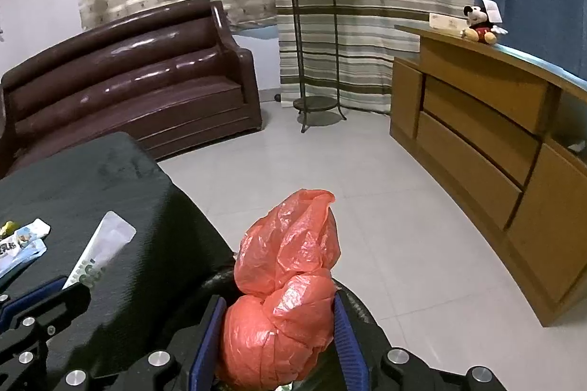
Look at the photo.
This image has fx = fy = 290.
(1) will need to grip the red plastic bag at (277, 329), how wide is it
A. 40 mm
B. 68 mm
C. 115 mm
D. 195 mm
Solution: A. 40 mm
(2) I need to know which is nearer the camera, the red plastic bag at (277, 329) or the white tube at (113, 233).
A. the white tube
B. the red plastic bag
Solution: B. the red plastic bag
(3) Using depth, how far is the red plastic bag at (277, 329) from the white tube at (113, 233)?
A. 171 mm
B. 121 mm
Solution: B. 121 mm
